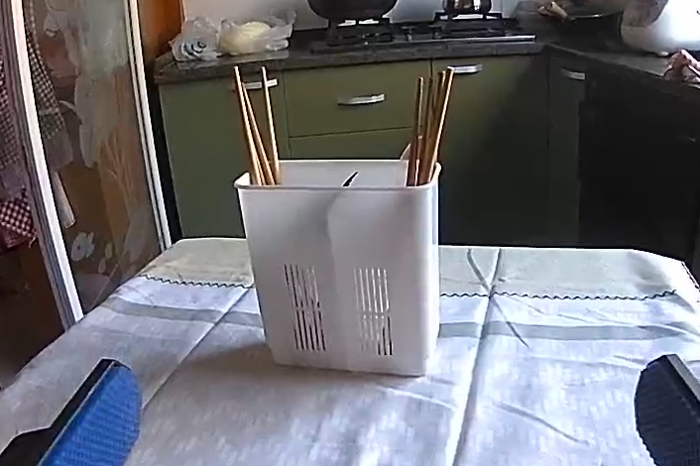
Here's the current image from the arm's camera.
The physical width of the white bin comes out to 5.5 inches.
